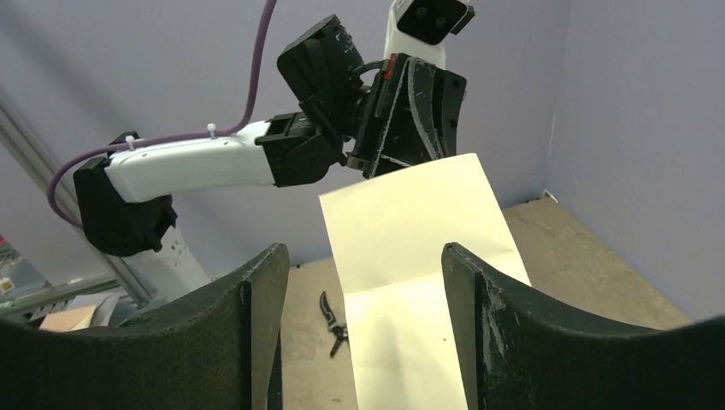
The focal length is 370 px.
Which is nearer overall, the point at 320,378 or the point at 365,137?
the point at 365,137

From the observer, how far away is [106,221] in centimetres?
41.8

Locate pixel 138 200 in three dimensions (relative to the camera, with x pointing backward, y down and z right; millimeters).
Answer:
(-418, -11, -263)

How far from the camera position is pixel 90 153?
16.37 inches

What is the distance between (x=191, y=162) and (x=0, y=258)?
1321mm

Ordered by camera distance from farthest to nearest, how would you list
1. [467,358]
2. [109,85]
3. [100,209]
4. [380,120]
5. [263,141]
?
[109,85], [100,209], [263,141], [380,120], [467,358]

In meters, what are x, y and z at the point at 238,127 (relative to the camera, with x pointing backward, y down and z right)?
(-0.401, -0.089, -0.141)

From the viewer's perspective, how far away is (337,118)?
0.358 metres

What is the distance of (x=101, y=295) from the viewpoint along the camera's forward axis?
2.850ft

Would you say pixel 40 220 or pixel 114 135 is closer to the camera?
pixel 114 135

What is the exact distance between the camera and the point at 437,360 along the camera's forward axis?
0.192 m

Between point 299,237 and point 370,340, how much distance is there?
2.368ft

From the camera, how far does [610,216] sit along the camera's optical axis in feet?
2.481

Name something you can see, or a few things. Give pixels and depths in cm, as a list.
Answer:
- letter (419, 256): 21.8 cm

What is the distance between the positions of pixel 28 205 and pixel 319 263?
2.223 feet

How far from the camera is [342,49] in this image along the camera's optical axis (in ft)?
1.075

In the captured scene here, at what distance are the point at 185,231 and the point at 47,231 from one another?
37.4 cm

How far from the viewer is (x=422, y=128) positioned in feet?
0.875
